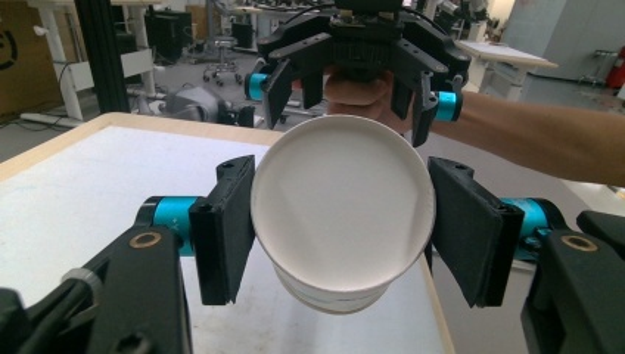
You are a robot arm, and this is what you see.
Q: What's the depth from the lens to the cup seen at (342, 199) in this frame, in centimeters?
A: 8.4 centimeters.
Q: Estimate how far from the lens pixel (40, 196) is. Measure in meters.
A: Its depth is about 0.371 meters.
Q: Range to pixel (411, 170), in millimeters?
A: Roughly 86 millimeters from the viewpoint.
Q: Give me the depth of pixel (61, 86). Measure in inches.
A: Roughly 71.4 inches from the viewpoint.
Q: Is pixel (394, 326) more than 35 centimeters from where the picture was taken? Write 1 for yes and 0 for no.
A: 0
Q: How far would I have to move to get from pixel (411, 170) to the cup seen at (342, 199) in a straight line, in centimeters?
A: Roughly 2.1 centimeters.
